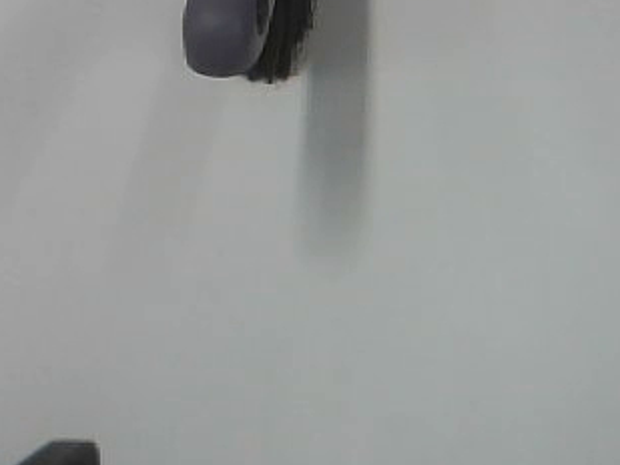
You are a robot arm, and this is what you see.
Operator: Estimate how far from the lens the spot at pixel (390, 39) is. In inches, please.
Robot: 21.1 in
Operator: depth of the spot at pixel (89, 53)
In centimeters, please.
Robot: 53.3 cm
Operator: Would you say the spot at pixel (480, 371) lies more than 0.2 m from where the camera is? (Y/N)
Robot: Y
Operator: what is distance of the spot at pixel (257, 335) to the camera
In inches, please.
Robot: 16.2 in
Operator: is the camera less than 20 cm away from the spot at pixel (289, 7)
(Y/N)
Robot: N
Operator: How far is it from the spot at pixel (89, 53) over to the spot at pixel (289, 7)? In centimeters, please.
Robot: 10.6 cm
